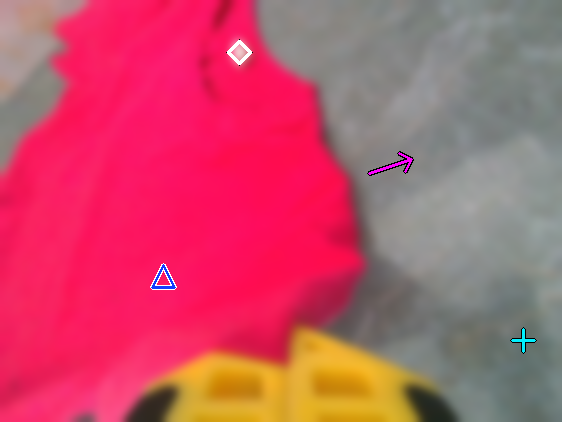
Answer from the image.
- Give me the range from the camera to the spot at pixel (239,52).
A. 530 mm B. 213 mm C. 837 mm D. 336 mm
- D
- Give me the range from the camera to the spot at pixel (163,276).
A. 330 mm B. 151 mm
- A
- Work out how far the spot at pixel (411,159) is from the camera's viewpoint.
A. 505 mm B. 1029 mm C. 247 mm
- C
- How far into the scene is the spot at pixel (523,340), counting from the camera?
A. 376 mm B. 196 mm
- B
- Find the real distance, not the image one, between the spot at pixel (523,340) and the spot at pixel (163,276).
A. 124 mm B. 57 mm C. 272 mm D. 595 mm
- C
